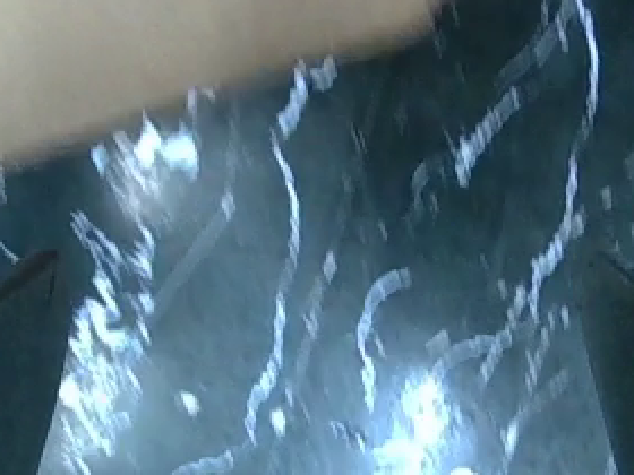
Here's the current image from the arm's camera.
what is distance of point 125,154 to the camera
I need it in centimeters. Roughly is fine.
25 cm
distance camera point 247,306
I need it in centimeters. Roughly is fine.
26 cm
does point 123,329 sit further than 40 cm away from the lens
No
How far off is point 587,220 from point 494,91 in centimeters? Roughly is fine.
4 cm
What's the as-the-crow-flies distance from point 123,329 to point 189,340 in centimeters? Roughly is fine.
2 cm
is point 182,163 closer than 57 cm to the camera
Yes
